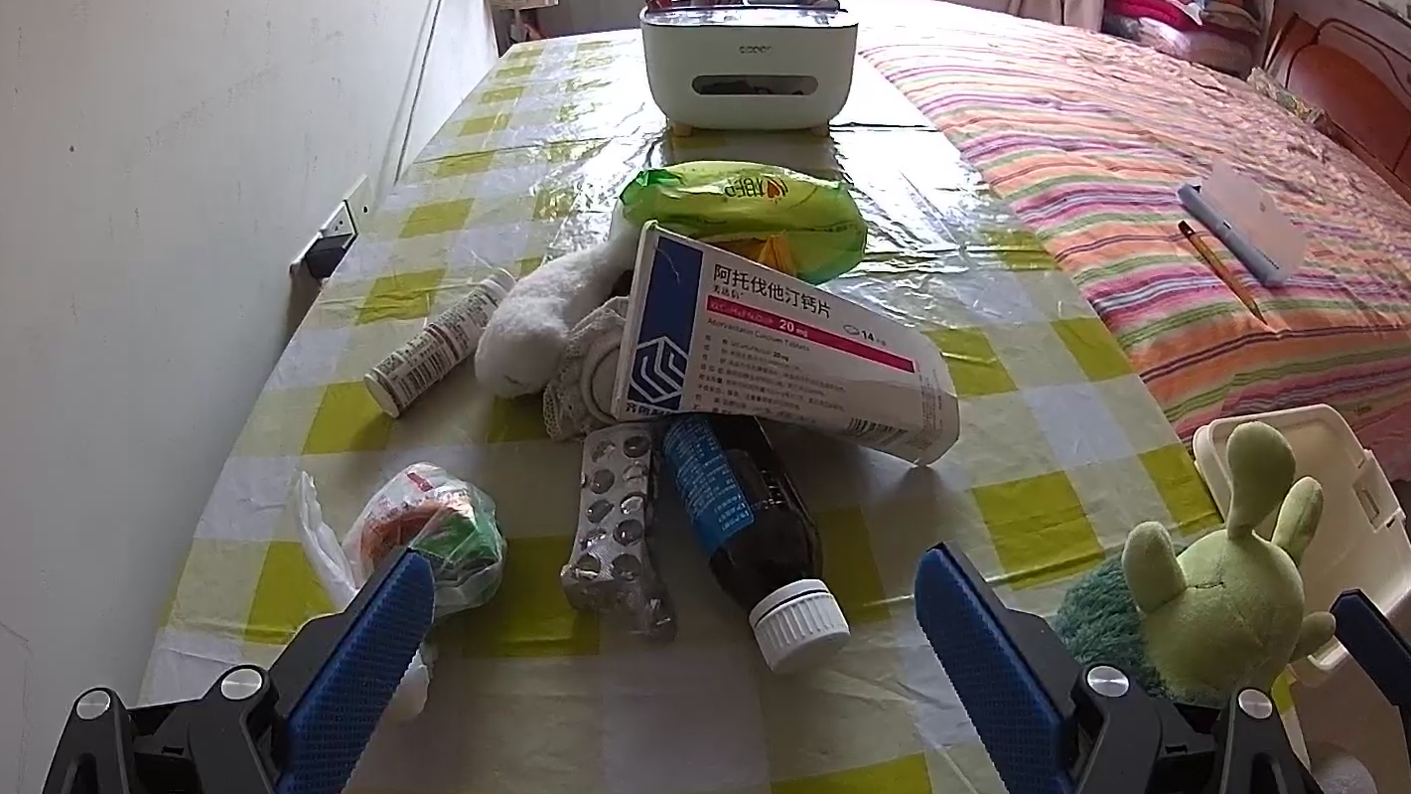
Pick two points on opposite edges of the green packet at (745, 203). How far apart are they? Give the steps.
Actual size ≈ 12.1 cm
Endpoints: (644, 170), (864, 244)
Size in pixels = sqrt((864 - 644)^2 + (244 - 170)^2) = 232 px
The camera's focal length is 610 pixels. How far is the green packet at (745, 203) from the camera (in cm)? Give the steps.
Depth = focal length * actual size / size in pixels = 610 * 12.1 / 232 = 31.8 cm
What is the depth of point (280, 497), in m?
0.273
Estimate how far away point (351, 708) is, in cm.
7.8
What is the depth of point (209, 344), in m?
0.499
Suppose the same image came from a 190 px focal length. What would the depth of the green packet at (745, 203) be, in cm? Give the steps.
Depth = focal length * actual size / size in pixels = 190 * 12.1 / 232 = 9.9 cm
